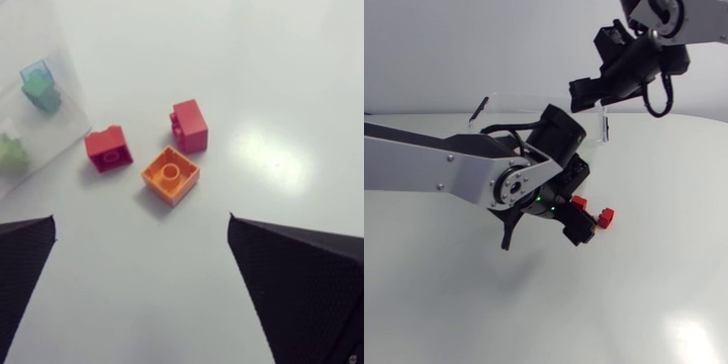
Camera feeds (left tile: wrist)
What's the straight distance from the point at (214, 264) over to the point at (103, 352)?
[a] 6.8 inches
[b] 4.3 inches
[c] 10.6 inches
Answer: b
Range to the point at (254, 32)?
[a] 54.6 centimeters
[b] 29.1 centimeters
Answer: b
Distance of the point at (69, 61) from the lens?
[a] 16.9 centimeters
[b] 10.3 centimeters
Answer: a
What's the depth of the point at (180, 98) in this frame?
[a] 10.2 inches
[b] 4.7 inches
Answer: a
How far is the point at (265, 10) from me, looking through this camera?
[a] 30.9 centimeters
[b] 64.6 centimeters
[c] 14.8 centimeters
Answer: a
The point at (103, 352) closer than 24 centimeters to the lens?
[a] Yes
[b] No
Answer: a
